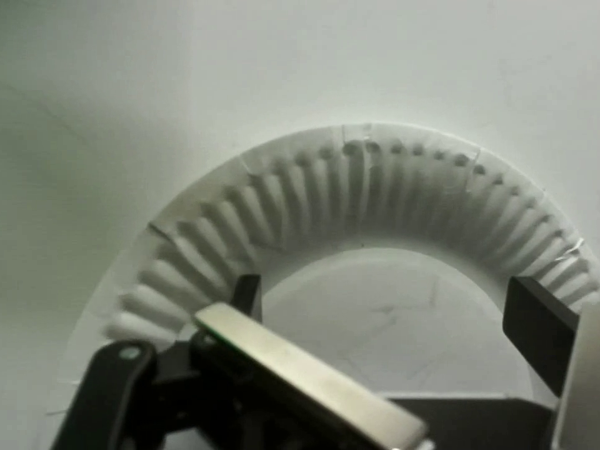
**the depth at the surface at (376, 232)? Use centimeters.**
17.2 centimeters

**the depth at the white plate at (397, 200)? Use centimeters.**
16.7 centimeters

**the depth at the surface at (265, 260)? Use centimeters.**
15.9 centimeters

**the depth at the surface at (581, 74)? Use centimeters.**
20.6 centimeters

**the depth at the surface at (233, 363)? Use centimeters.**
10.1 centimeters

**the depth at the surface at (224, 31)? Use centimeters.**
16.0 centimeters

